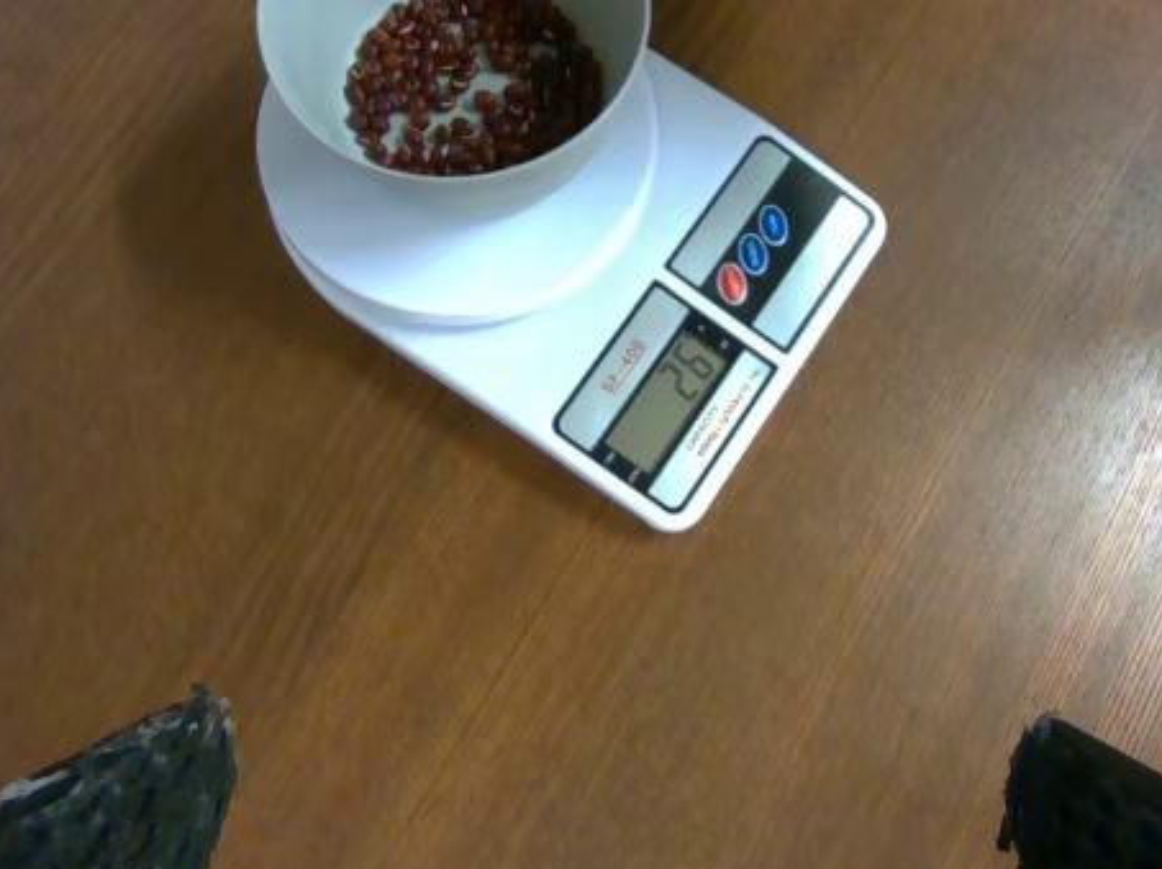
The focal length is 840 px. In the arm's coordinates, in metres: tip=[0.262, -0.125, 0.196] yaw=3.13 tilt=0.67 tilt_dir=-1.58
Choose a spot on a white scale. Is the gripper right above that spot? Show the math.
White scale: at (619, 311)
Where the gripper would land: (632, 682)
Error right in the image ~ -0.006 m
Error up in the image ~ 0.132 m
Image right, in the arm's axes = (cos(yaw), sin(yaw)) = (cos(3.13), sin(3.13)) = (-1.000, 0.012)
Image up, in the arm's axes = (-sin(yaw), cos(yaw)) = (-0.012, -1.000)
Move = error right * image right + error up * image up = -0.006 * (-1.000, 0.012) + 0.132 * (-0.012, -1.000) = (0.004, -0.132) m
Target = tip + move = (0.262, -0.125) + (0.004, -0.132) = (0.266, -0.257) m
Distance to move = sqrt(0.004**2 + (-0.132)**2) = 0.132 m
Lined up (within 0.02 m)? 0.132 >= 0.02, so no
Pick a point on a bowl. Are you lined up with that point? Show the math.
Bowl: at (311, 60)
Where the gripper would land: (632, 682)
Error right in the image ~ -0.106 m
Error up in the image ~ 0.199 m
Image right, in the arm's axes = (cos(yaw), sin(yaw)) = (cos(3.13), sin(3.13)) = (-1.000, 0.012)
Image up, in the arm's axes = (-sin(yaw), cos(yaw)) = (-0.012, -1.000)
Move = error right * image right + error up * image up = -0.106 * (-1.000, 0.012) + 0.199 * (-0.012, -1.000) = (0.104, -0.200) m
Target = tip + move = (0.262, -0.125) + (0.104, -0.200) = (0.366, -0.325) m
Distance to move = sqrt(0.104**2 + (-0.200)**2) = 0.225 m
Lined up (within 0.02 m)? 0.225 >= 0.02, so no
